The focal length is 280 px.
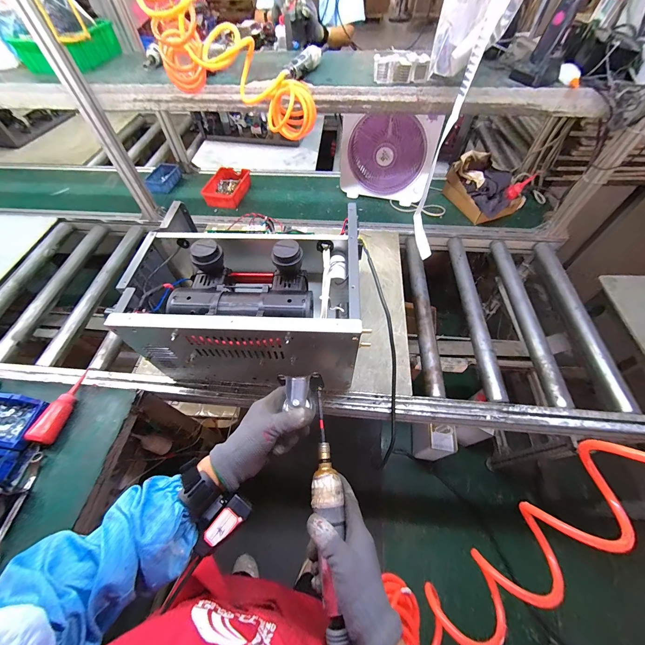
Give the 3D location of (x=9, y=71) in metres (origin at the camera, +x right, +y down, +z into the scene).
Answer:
(-0.956, -0.764, 0.846)

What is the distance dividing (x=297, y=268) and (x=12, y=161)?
5.645 feet

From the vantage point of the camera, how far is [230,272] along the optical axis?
2.030 ft

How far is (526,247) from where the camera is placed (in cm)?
102.0

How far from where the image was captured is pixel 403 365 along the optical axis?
0.71 metres

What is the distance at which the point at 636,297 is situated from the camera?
0.82 meters

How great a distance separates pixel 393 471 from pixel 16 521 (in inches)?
47.45

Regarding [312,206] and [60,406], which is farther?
[312,206]

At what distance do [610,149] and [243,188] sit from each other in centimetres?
113.4

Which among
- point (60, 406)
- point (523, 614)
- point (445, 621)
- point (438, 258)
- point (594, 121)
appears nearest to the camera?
point (445, 621)

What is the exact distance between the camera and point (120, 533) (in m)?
0.29

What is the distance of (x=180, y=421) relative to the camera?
0.93m

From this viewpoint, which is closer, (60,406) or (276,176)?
(60,406)

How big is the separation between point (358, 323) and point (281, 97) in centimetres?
52.6

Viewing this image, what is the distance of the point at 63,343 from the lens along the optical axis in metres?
0.80

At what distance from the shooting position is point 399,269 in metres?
0.89

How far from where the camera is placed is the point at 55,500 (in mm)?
543

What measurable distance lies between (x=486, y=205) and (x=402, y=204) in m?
0.28

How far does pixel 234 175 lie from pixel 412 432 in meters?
1.40

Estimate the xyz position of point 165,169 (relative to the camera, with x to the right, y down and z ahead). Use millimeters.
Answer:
(-664, -648, 1173)

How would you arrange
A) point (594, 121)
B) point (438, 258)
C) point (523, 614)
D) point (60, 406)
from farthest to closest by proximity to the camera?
point (438, 258), point (523, 614), point (594, 121), point (60, 406)

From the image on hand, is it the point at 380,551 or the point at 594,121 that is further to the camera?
the point at 380,551

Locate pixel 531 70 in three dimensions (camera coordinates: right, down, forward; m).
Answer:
(0.494, -0.595, 0.656)
